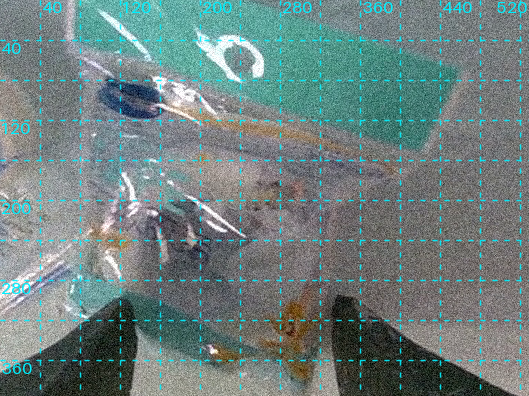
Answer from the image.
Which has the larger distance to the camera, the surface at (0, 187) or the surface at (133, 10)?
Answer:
Probably the surface at (0, 187).
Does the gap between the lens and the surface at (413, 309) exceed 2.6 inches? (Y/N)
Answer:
Y
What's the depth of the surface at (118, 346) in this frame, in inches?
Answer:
It's roughly 4.8 inches from the lens.
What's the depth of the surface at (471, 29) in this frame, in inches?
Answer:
Estimated at 4.9 inches.
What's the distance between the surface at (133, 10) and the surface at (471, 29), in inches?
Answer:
roughly 2.7 inches
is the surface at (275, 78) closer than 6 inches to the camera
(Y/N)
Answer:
Y
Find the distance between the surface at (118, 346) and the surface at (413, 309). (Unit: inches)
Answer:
Best guess: 2.9 inches.
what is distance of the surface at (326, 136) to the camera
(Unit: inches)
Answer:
4.4 inches, roughly.
